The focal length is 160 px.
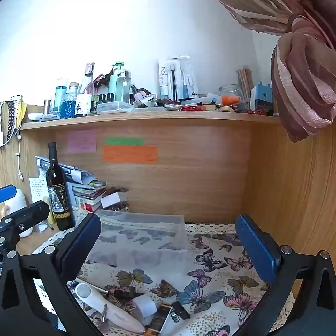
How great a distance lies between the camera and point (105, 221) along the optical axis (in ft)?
1.547

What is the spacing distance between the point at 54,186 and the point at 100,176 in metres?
0.202

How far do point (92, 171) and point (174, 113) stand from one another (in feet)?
1.424

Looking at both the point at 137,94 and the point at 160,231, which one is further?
the point at 160,231

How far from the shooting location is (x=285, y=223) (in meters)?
0.244

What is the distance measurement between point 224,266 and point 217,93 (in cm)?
51.8

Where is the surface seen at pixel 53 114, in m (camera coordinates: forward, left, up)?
(0.372, 0.349, 0.163)

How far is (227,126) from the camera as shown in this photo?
482mm

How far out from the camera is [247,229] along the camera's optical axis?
0.086 meters

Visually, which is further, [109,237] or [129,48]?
[129,48]

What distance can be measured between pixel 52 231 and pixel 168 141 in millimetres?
509

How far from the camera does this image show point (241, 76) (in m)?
0.389

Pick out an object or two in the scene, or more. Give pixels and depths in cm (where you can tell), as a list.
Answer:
- tied curtain [309, 85]
- black clip [181, 310]
- white block [146, 305]: 18.6 cm

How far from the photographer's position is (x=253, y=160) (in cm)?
45.4

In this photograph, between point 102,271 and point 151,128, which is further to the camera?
point 151,128

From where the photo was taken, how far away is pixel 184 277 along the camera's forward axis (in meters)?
0.291

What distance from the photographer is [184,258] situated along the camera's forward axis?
29.4 centimetres

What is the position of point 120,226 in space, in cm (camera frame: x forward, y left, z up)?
(48.3, 15.6, -19.0)
